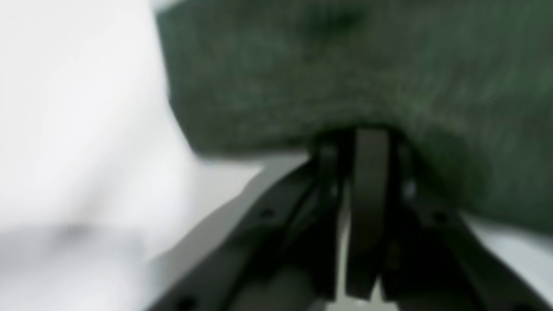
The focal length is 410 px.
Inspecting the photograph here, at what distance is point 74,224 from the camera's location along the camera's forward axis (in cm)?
12.0

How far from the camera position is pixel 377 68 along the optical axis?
0.12m

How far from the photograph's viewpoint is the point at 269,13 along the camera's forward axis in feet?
0.37

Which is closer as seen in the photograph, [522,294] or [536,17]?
[522,294]

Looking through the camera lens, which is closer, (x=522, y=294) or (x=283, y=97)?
(x=522, y=294)

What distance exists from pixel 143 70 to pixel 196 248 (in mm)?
51

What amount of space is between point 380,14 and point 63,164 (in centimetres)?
9.5

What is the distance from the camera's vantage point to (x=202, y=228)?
12.5cm

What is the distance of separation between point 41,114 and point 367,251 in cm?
8.7

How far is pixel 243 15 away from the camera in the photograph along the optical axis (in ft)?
0.36

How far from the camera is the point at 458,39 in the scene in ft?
0.40

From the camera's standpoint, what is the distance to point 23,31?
111mm

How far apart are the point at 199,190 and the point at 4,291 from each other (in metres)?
0.06

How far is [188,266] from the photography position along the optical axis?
0.13 meters

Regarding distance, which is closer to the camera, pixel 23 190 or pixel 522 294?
pixel 522 294

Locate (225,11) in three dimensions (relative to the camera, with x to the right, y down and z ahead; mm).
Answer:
(-12, -37, 110)

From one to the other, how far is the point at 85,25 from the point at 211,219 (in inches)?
2.32

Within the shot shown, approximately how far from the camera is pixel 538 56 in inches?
4.90

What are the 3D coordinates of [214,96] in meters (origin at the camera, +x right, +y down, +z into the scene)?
(-0.015, -0.015, 0.113)

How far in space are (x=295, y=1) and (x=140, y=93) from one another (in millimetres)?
48

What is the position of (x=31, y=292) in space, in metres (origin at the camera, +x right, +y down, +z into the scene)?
(-0.064, 0.037, 0.121)
